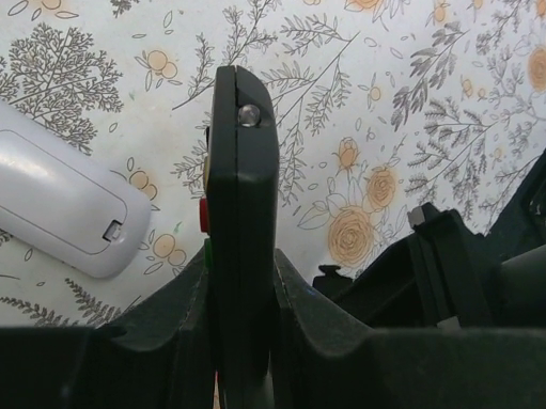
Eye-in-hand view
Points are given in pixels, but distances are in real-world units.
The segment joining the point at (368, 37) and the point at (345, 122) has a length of 59 mm.
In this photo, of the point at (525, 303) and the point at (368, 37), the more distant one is the point at (368, 37).
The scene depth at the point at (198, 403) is 68 mm.
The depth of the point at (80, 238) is 173 mm.
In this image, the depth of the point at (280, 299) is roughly 95 mm.
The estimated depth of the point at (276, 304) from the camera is 93 mm.
